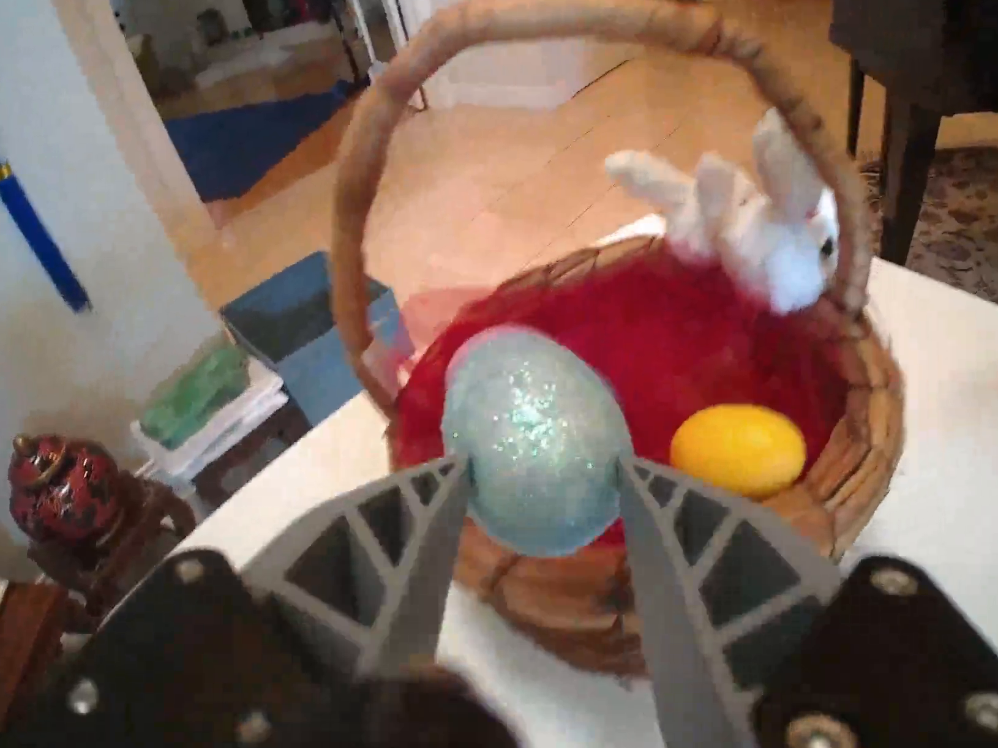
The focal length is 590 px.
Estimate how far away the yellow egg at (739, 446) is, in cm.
21.5
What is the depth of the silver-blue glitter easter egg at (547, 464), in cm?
13.8
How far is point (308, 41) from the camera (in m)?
4.660
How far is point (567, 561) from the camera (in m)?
0.204
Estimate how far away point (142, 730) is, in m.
0.051
